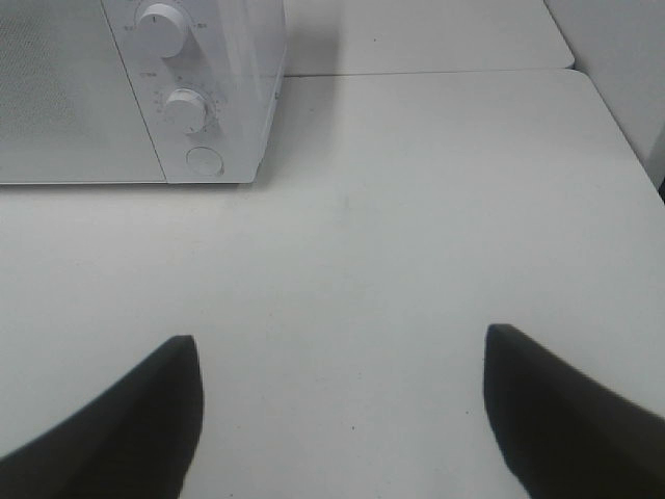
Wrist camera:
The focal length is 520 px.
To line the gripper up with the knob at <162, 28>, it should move 12.6 cm to the left and 7.4 cm up.
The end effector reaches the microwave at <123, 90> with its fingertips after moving 18.0 cm to the left, 2.2 cm up and 38.6 cm forward.
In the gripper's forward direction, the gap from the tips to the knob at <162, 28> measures 33.9 cm.
